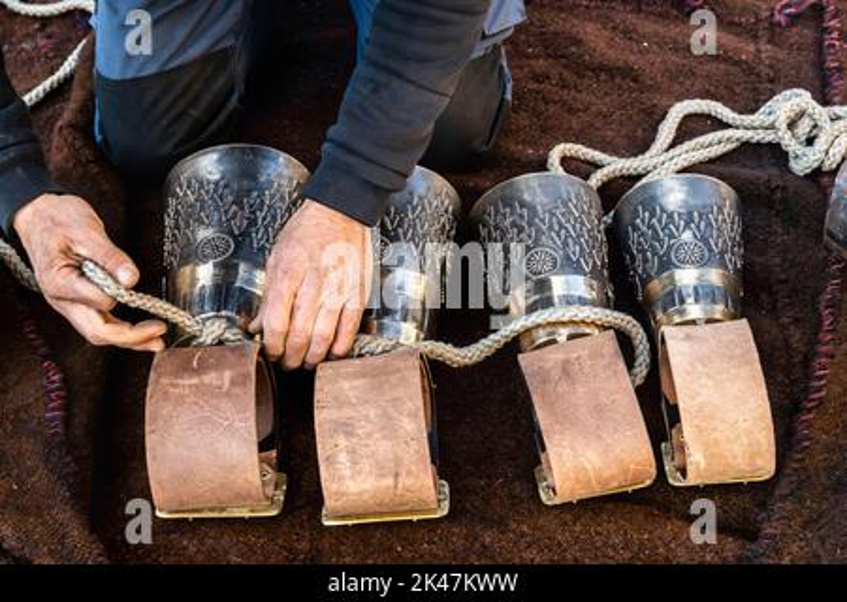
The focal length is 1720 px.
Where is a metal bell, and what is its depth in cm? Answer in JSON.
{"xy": [394, 382], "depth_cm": 183.5}
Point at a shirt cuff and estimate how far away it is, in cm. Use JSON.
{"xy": [347, 192], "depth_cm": 186.6}
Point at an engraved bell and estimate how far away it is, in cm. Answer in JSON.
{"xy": [226, 228], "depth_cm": 196.9}
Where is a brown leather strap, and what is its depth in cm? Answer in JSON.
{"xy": [207, 429], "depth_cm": 181.0}
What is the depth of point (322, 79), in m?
2.418
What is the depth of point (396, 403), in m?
1.824
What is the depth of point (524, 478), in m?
1.965
